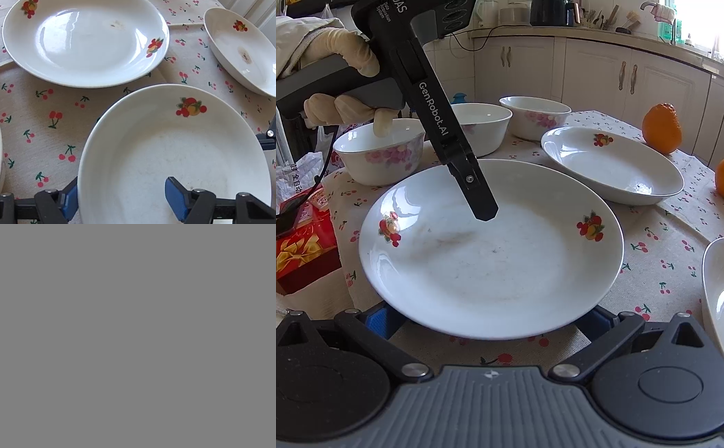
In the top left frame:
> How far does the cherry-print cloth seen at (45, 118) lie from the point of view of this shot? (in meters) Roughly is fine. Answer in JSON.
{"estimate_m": 0.17}
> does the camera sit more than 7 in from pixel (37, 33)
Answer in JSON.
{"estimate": true}
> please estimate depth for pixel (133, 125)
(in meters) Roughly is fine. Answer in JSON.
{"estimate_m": 0.17}
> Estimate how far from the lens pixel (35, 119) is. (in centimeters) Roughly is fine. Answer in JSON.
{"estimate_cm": 17}
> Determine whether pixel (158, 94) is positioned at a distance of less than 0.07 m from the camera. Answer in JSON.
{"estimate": false}
